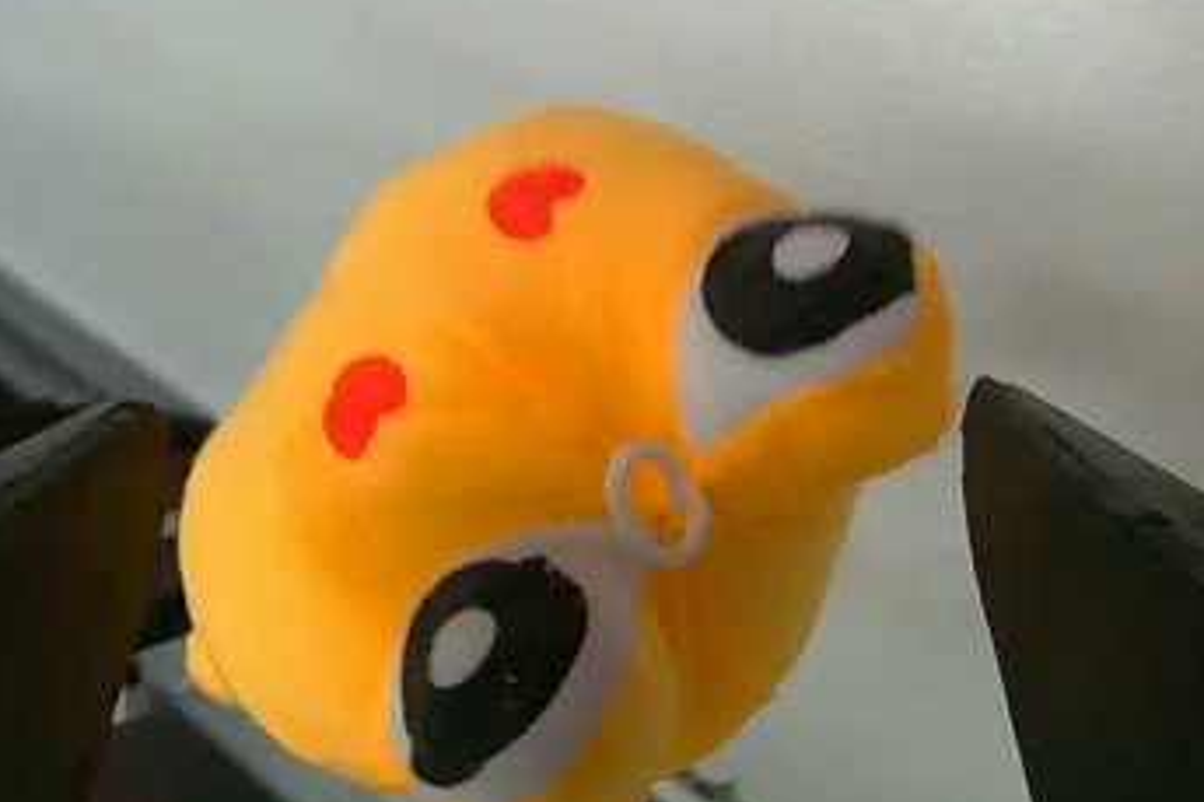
the yellow-orange plush @ (519,506) real width (centimetres)	8.3
depth to the yellow-orange plush @ (519,506) (centimetres)	16.8
